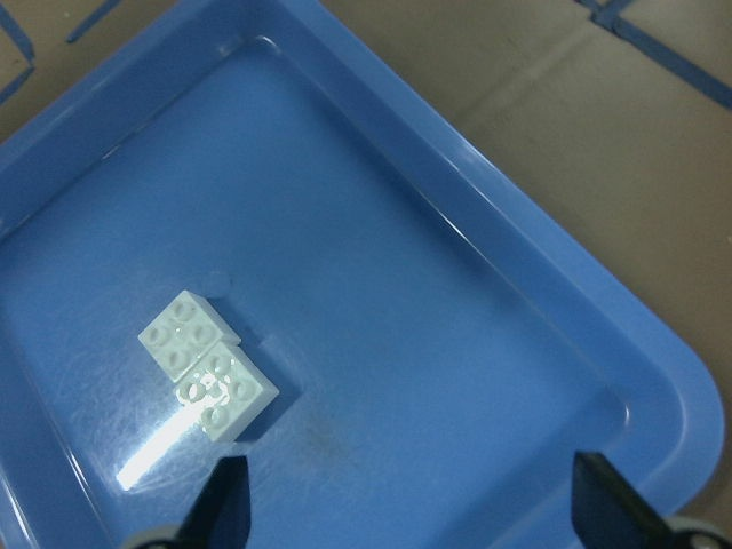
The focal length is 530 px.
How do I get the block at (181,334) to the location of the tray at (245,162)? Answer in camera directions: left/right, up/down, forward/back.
Right: 1.9 centimeters, then up: 8.8 centimeters, then forward: 4.3 centimeters
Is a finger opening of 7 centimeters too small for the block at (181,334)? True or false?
False
